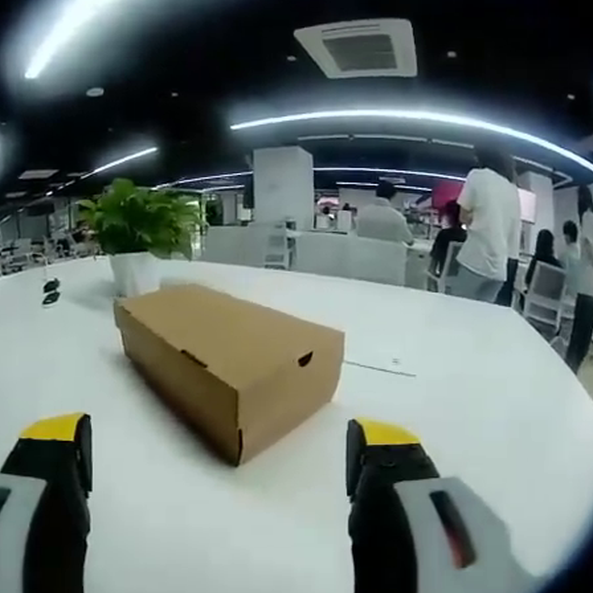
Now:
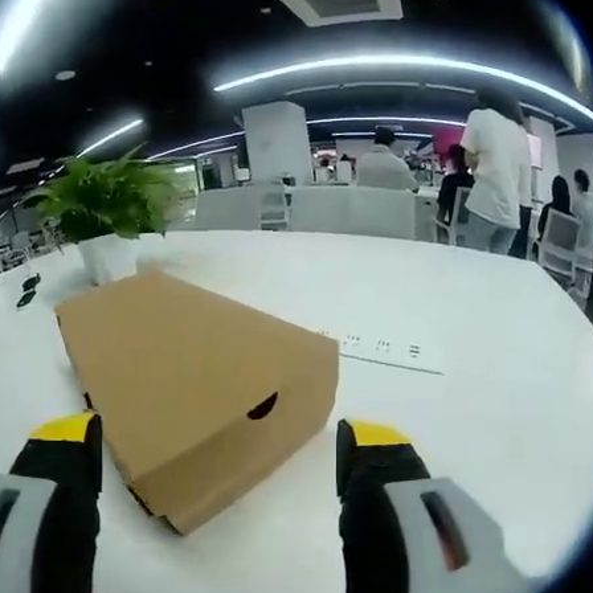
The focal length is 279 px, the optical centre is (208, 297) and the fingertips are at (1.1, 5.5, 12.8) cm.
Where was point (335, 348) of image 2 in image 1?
[342, 339]
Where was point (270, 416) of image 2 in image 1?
[305, 369]
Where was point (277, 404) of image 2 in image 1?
[309, 361]
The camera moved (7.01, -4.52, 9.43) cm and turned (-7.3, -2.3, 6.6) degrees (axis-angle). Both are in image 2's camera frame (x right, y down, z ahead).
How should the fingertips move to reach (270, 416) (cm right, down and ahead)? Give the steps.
Same point in image 1: (305, 369)
Lens distortion: small
Corrected for the turn = (305, 369) rotated by (7.3, 2.3, -6.6) degrees = (321, 321)
Parallax in y = 321 - 416 = -95 px
Pixels from centre = 321 - 297 = 24 px
Depth = (focal length * move down - pixels from centre * move ahead) / parallax = (279 * (-4.52) - 24 * 9.43) / (-95) = (-1261.08 - 226.32) / (-95) = -1487.4 / (-95) = 15.7 cm
Right of the camera: about 3.8 cm
Down from the camera: about 7.3 cm
Offset = (right, down, depth) - fingertips = (3.8, 7.3, 15.7) - (1.1, 5.5, 12.8) = (2.7, 1.8, 2.9) cm
Would the fingertips close on that exact spot? no
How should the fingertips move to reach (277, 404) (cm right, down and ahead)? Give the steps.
Same point in image 1: (309, 361)
Lens distortion: small
Corrected for the turn = (309, 361) rotated by (7.3, 2.3, -6.6) degrees = (325, 313)
Parallax in y = 313 - 404 = -91 px
Pixels from centre = 313 - 297 = 16 px
Depth = (focal length * move down - pixels from centre * move ahead) / parallax = (279 * (-4.52) - 16 * 9.43) / (-91) = (-1261.08 - 150.88) / (-91) = -1411.96 / (-91) = 15.5 cm
Right of the camera: about 4.1 cm
Down from the camera: about 6.4 cm
Offset = (right, down, depth) - fingertips = (4.1, 6.4, 15.5) - (1.1, 5.5, 12.8) = (3.0, 0.9, 2.7) cm
Would the fingertips close on that exact spot? no
